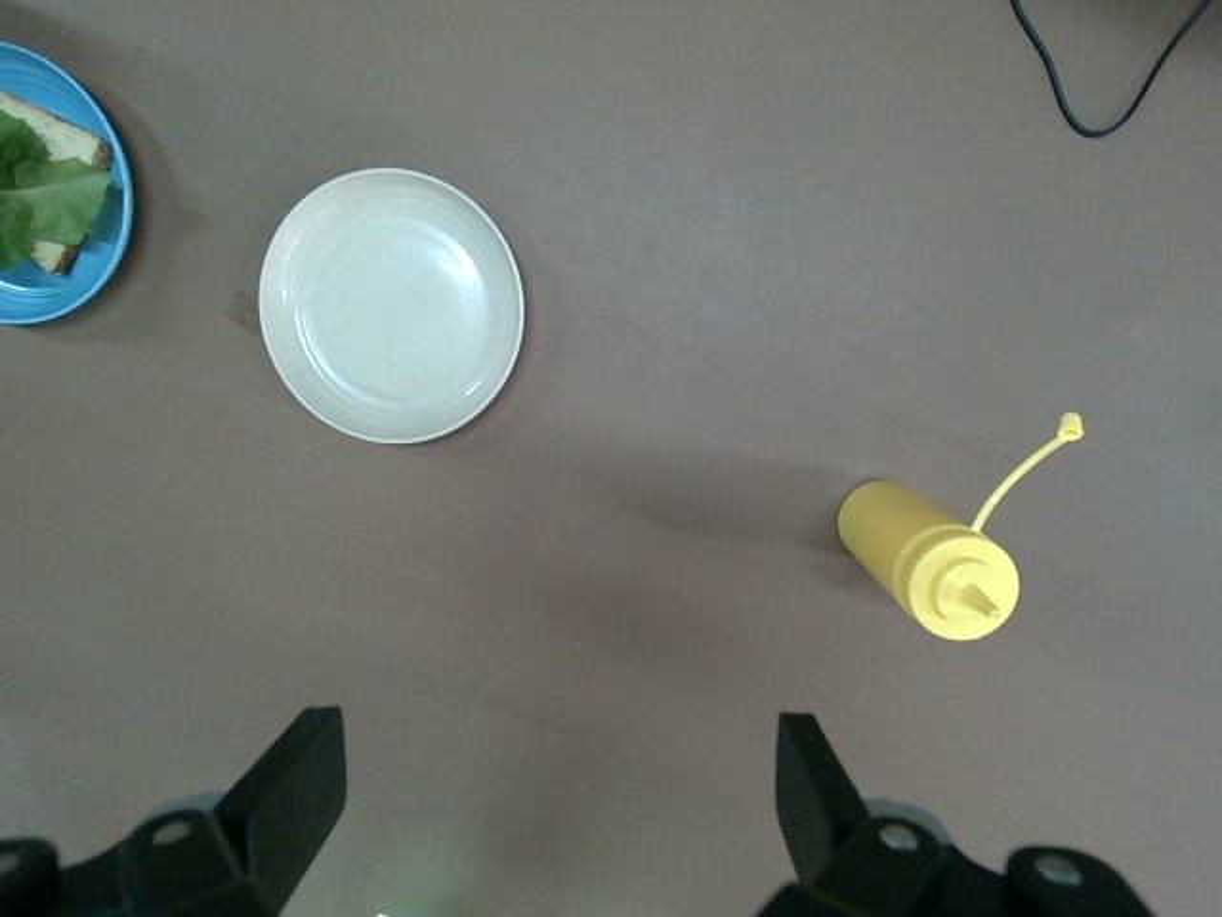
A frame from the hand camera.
Query: Give your best guess for how wide the cream-white plate at 392,310 is.
Result: 19.8 centimeters
Query: Measure the cream-white plate at 392,310 to the yellow squeeze bottle at 948,574, straight line.
Result: 42.4 centimeters
